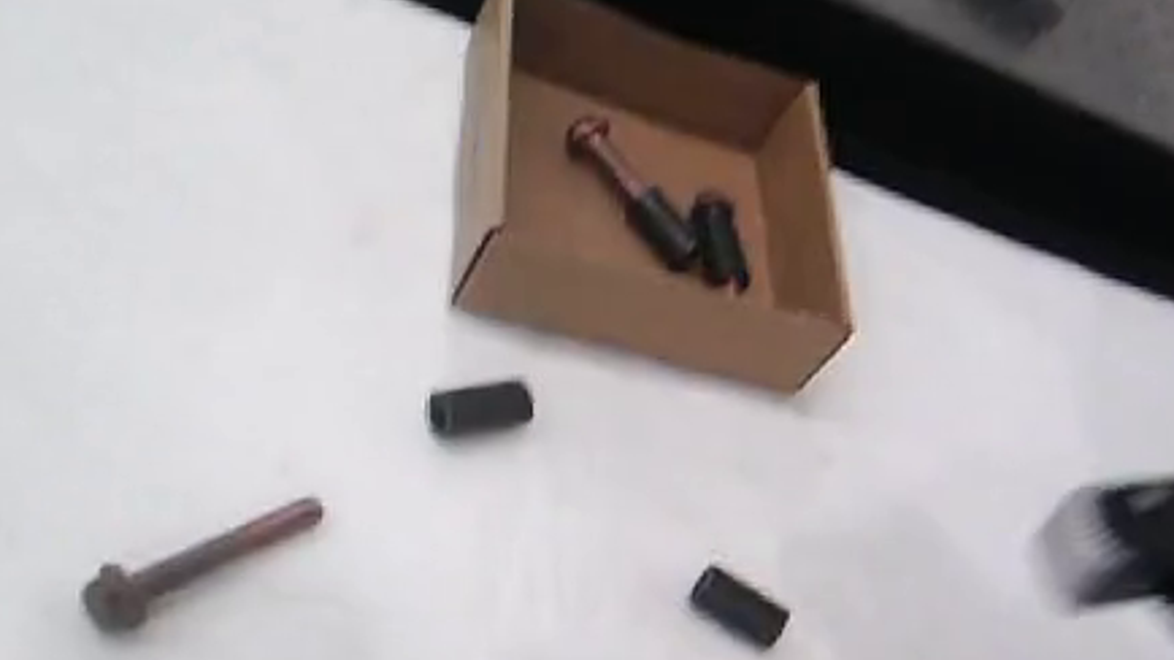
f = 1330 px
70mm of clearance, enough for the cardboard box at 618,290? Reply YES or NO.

NO

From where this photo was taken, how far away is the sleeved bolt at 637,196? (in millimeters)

558mm

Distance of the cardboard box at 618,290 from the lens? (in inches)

19.3in

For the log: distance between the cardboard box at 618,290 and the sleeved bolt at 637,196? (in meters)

0.082m

